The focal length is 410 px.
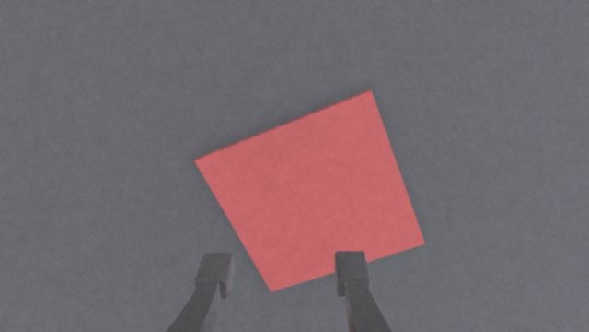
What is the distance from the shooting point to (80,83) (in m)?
0.154

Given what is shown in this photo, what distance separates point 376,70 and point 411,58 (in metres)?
0.013

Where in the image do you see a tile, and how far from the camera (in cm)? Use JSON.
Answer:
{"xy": [314, 192], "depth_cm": 17.0}

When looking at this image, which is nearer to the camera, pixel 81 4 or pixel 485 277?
pixel 81 4

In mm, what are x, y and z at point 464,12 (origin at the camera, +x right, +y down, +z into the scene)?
(58, -52, 140)

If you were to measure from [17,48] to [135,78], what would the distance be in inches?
1.67

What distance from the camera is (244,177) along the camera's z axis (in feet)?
0.549

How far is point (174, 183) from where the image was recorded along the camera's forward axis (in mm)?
172

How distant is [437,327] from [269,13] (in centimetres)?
16.8

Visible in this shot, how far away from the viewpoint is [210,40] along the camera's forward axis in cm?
14.6

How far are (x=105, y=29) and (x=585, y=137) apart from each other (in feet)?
0.603

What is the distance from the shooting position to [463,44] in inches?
5.69

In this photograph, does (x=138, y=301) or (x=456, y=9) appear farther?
(x=138, y=301)

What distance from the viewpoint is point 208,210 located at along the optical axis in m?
0.177

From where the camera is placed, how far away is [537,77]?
5.87 inches

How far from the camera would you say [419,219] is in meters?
0.177

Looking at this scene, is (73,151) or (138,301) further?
(138,301)

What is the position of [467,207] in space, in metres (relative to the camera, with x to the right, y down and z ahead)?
(0.073, 0.018, 0.174)
